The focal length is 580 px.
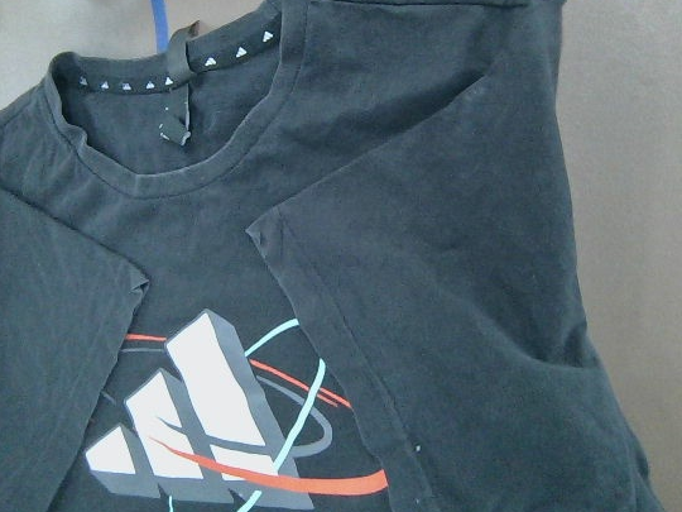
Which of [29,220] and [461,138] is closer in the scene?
[461,138]

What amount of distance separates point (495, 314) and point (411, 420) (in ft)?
0.221

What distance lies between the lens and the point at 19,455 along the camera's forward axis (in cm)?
39.5

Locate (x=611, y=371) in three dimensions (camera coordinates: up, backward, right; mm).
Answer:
(-52, -271, 123)

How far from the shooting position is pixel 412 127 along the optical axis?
0.313m

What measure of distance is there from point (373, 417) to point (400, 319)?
54 mm

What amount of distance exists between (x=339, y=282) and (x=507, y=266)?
0.088 metres

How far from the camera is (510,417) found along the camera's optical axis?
0.265 m

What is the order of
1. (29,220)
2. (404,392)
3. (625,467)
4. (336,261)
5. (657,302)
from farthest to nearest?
(29,220)
(336,261)
(404,392)
(657,302)
(625,467)

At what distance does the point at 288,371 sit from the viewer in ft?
1.093

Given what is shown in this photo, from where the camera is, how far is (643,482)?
0.247 metres

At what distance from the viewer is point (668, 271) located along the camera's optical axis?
265mm

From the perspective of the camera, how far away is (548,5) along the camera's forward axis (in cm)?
27.2

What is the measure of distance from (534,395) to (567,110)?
13.6 cm

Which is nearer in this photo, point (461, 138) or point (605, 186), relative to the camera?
point (605, 186)

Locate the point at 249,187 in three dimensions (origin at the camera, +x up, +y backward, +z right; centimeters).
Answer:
(4.1, -34.9, -5.5)

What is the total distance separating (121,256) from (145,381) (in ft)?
0.274

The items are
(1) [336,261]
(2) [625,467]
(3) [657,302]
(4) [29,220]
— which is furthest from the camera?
(4) [29,220]

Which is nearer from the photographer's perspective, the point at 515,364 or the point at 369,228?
the point at 515,364

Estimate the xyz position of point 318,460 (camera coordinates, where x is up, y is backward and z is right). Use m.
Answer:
(-0.112, -0.323, -0.012)

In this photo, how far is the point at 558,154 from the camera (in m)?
0.263

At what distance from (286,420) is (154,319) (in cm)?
11.0

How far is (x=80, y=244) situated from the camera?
0.397 metres
